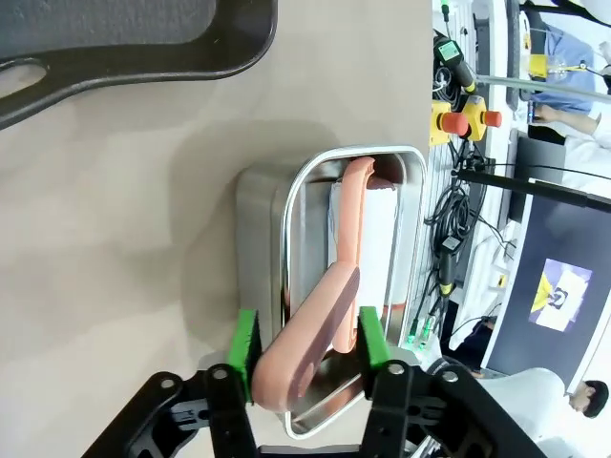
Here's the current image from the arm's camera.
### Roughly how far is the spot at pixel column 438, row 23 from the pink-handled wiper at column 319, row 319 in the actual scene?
Around 63.2 cm

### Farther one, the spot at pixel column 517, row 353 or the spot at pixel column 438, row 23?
The spot at pixel column 517, row 353

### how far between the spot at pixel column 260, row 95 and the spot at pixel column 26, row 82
Around 12.3 cm

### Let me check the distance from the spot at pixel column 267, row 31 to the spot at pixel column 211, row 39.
Around 2.7 cm

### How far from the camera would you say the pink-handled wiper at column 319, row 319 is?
Around 15.3 cm

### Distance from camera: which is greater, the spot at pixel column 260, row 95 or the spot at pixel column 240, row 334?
The spot at pixel column 260, row 95

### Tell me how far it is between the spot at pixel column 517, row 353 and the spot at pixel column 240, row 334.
Around 108.7 cm

